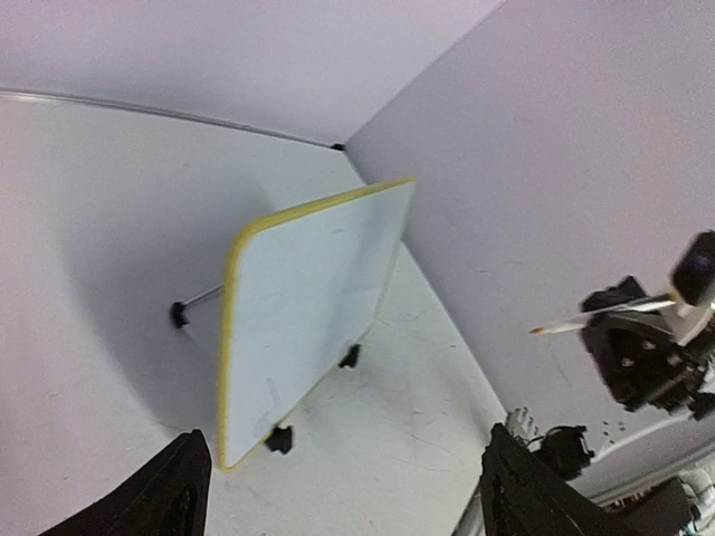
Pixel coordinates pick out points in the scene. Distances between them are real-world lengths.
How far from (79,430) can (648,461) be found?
3.262 feet

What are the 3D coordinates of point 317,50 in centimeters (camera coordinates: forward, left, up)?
(59.0, 5.2, 36.5)

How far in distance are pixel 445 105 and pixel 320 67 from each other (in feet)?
1.009

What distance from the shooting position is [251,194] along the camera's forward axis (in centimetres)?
53.6

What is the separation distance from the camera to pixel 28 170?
284 mm

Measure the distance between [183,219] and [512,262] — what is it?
0.617m

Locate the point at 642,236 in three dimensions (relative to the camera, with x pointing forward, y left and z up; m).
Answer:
(0.578, -0.565, 0.048)

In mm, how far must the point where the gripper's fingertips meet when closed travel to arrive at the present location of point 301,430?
299

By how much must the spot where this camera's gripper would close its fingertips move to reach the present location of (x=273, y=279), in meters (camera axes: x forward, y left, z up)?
(0.124, 0.044, 0.041)

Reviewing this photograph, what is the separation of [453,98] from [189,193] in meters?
0.611

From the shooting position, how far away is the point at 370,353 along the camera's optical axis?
520 millimetres

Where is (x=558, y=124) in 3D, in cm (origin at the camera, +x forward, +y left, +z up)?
(65.7, -42.5, 27.7)

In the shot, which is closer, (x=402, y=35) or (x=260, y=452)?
(x=260, y=452)

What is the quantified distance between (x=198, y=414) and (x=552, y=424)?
29.17 inches

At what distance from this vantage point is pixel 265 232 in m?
0.190

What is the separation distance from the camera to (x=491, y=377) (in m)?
0.761

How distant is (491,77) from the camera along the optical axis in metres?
0.721

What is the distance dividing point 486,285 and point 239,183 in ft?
1.730

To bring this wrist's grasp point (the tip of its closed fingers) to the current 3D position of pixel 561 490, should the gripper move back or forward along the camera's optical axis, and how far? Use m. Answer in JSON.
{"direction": "back", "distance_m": 0.032}

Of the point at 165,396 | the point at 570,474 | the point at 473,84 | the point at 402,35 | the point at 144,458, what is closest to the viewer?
the point at 144,458

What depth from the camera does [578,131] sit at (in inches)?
25.03

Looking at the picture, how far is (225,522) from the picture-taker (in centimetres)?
24.9

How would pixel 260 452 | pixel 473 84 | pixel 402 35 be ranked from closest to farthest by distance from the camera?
pixel 260 452 < pixel 402 35 < pixel 473 84

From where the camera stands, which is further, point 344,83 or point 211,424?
point 344,83

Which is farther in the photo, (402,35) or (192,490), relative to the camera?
(402,35)

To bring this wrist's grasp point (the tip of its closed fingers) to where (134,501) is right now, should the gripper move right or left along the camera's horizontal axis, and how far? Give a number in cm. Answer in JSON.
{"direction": "left", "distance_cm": 4.4}

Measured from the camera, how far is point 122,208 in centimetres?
35.6
